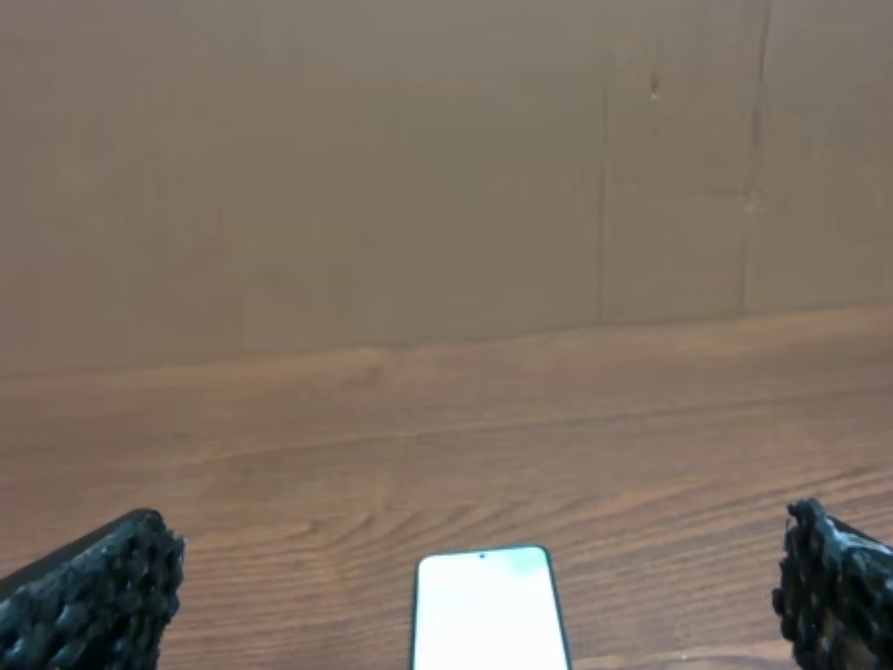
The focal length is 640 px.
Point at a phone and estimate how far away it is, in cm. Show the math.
Location: (487, 597)
Edge pixels: (415, 607), (558, 607)
Apparent size = 558 - 415 = 143 px
Actual size ≈ 7.3 cm
Depth = focal length × actual size / apparent size = 640 × 7.3 / 143 = 32.7 cm
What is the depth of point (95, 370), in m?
0.636
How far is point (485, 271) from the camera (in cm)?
63.0
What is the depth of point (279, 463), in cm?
47.3
